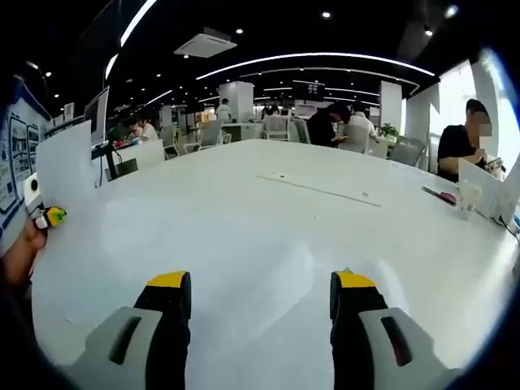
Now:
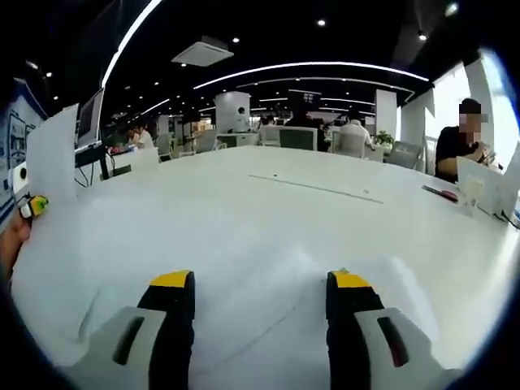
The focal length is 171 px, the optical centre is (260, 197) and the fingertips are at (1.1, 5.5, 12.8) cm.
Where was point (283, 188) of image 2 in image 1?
[287, 190]
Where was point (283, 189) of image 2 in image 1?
[287, 191]
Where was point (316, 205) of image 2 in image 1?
[320, 209]
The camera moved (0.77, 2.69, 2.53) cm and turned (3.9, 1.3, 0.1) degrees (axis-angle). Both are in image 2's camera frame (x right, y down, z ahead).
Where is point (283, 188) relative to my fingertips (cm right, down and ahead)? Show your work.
Same point in image 1: (287, 190)
Lens distortion: small
Corrected for the turn = (287, 190) rotated by (-3.9, -1.3, -0.1) degrees = (283, 202)
Disparity in y = 202 - 188 = 14 px
Pixels from centre = 202 - 197 = 5 px
Depth = (focal length · move down - pixels from centre · move ahead) / disparity = (171 · 2.69 - 5 · 2.53) / 14 = (459.99 - 12.65) / 14 = 447.34 / 14 = 32.0 cm
Right of the camera ≈ 4.3 cm
Down from the camera ≈ -1.5 cm
Offset = (right, down, depth) - fingertips = (4.3, -1.5, 32.0) - (1.1, 5.5, 12.8) = (3.2, -7.0, 19.2) cm
Would closing now pinch that exact spot? no
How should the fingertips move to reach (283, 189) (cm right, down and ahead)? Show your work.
Same point in image 1: (287, 191)
Lens distortion: small
Corrected for the turn = (287, 191) rotated by (-3.9, -1.3, -0.1) degrees = (283, 203)
Disparity in y = 203 - 189 = 14 px
Pixels from centre = 203 - 197 = 6 px
Depth = (focal length · move down - pixels from centre · move ahead) / disparity = (171 · 2.69 - 6 · 2.53) / 14 = (459.99 - 15.18) / 14 = 444.81 / 14 = 31.8 cm
Right of the camera = (x - centre x) · depth / focal length = (283 - 260) · 31.8 / 171 = 4.3 cm
Down from the camera = (y - centre y) · depth / focal length = (189 - 197) · 31.8 / 171 = -1.5 cm
Offset = (right, down, depth) - fingertips = (4.3, -1.5, 31.8) - (1.1, 5.5, 12.8) = (3.2, -7.0, 19.0) cm
Would closing now pinch that exact spot? no
